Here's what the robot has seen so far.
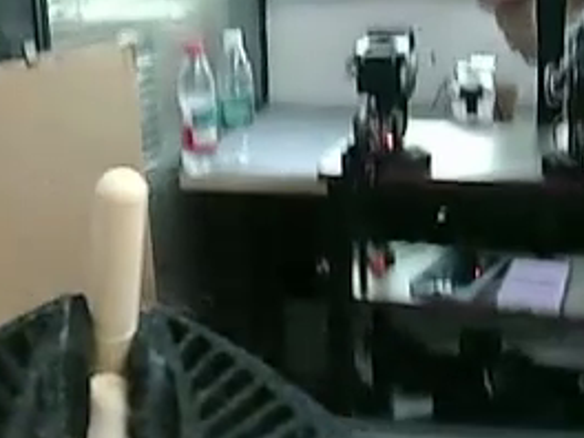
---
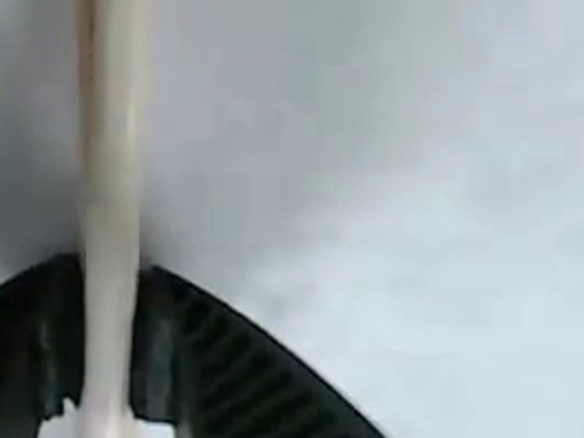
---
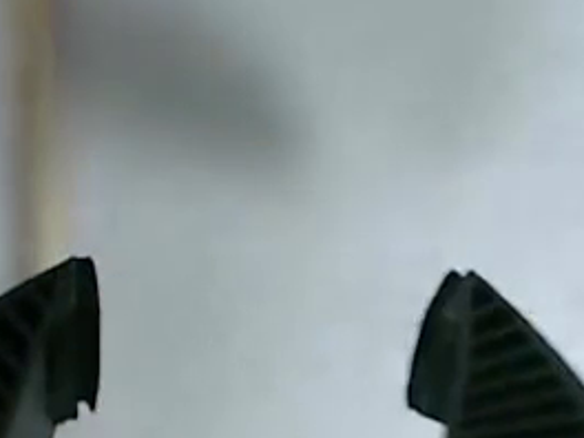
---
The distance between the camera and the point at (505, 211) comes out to sixteen centimetres.
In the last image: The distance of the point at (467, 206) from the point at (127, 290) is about five centimetres.
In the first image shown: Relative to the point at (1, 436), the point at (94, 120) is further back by one hundred twenty centimetres.
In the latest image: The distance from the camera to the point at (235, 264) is fifteen centimetres.
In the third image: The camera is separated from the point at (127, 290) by fifteen centimetres.
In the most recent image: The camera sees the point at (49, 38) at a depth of fourteen centimetres.
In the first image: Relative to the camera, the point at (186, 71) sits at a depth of one hundred sixty-one centimetres.
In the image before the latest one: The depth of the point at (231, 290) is twelve centimetres.
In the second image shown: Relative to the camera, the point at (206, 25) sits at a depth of eleven centimetres.
